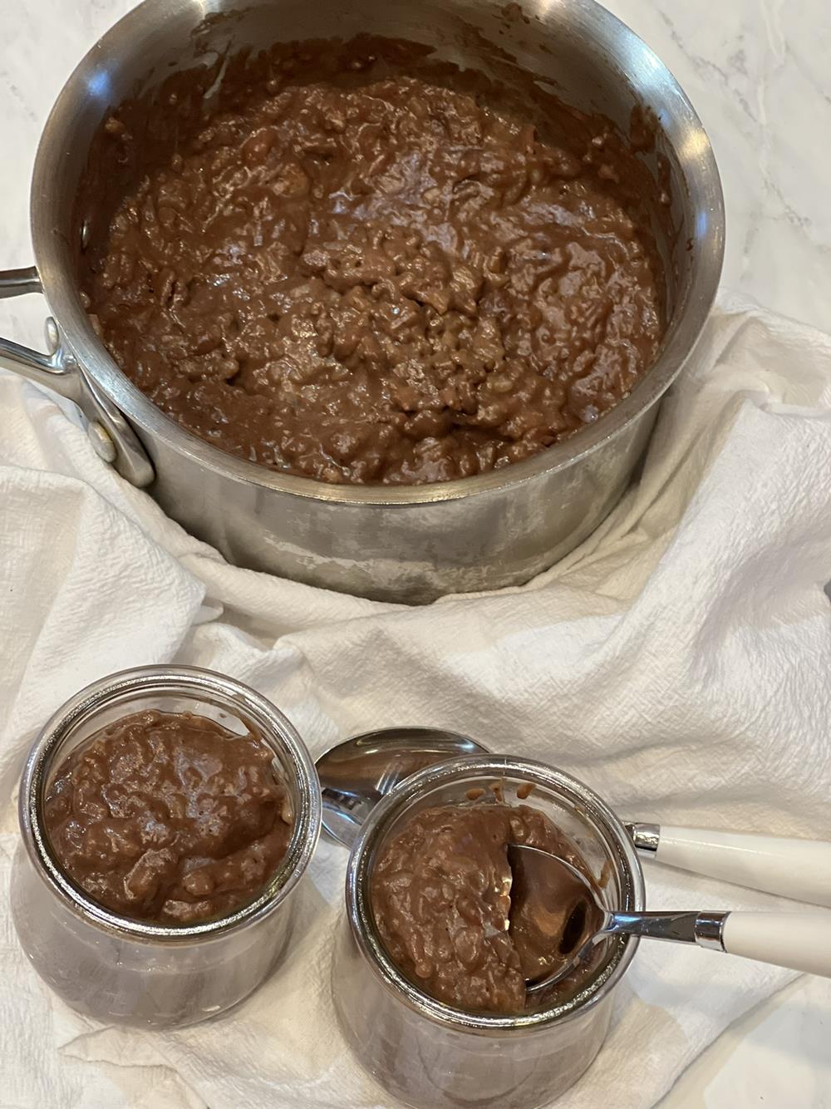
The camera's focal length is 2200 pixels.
### distance camera the chocolate pudding in pan @ x=371, y=265
I'd estimate 23 inches.

### Determine whether the glass jar @ x=151, y=949 is positioned farther from the camera than the spot at x=551, y=84. (yes/no)
no

### please estimate depth for the jar rim @ x=219, y=699
That's 20 inches.

### how far between the chocolate pudding in pan @ x=371, y=265 and the jar rim @ x=219, y=699
They're about 5 inches apart.

### Please tell me the depth of the metal spoon @ x=378, y=770 as seen from the camera.
I'd estimate 21 inches.

### Please estimate how far the glass jar @ x=151, y=949 lies from the metal spoon @ x=378, y=770.
That's roughly 3 inches.

